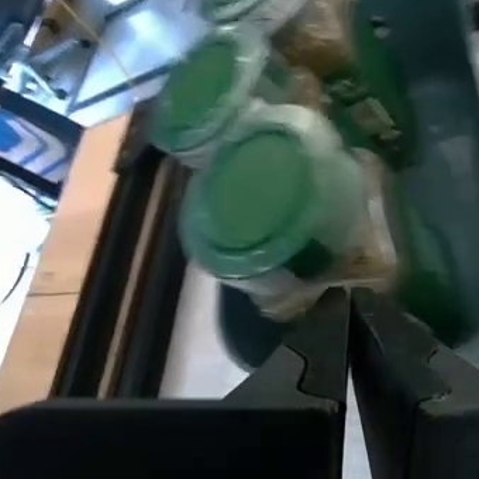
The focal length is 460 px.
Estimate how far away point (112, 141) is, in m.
0.39
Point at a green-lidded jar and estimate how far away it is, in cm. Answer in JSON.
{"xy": [231, 76], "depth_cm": 12.0}
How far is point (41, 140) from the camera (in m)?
2.15
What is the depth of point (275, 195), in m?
0.10
